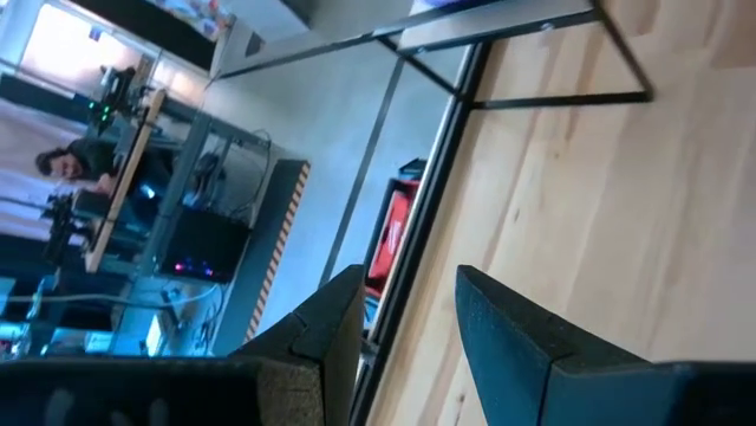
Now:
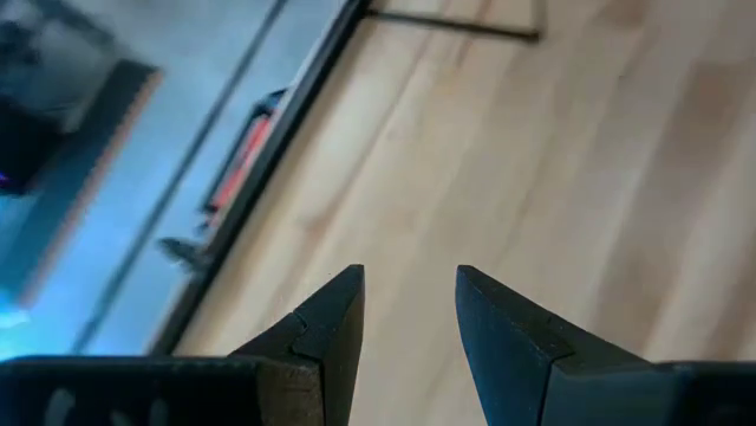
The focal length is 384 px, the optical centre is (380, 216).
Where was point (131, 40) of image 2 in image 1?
[285, 143]
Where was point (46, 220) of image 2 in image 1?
[244, 300]
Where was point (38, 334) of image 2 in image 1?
hidden
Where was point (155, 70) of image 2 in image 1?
[304, 162]
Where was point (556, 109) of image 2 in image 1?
[686, 165]
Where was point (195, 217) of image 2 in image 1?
hidden
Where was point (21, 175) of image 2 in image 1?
[225, 267]
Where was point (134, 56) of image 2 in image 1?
[288, 154]
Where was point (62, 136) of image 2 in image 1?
[248, 231]
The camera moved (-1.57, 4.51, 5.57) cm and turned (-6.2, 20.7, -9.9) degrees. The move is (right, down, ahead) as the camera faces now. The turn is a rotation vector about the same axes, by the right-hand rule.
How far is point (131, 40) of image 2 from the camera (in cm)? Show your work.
Same point in image 1: (285, 143)
Lens distortion: small
Corrected for the turn = (285, 143) rotated by (6.2, -20.7, 9.9) degrees = (132, 49)
Shift in y = 49 − 40 = 9 px, too small to triangulate
Depth by eye ≈ 235.0 cm
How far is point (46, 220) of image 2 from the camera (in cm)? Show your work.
Same point in image 1: (244, 300)
Lens distortion: small
Corrected for the turn = (244, 300) rotated by (6.2, -20.7, 9.9) degrees = (47, 228)
Shift in y = 228 − 220 = 8 px, too small to triangulate
Depth by eye ≈ 213.3 cm
